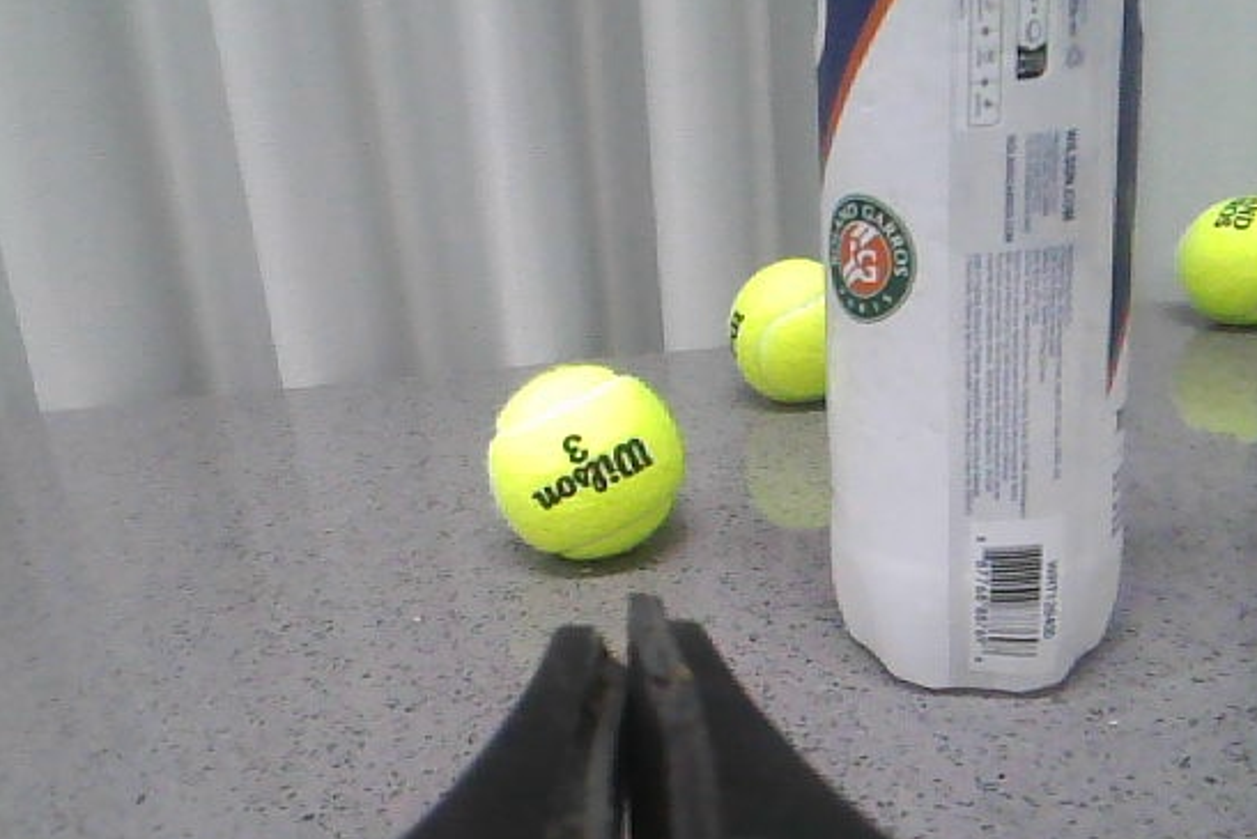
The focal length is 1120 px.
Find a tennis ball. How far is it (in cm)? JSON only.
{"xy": [587, 456], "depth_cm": 36.7}
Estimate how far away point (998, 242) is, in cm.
25.1
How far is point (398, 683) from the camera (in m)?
0.330
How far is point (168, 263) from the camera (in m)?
0.674
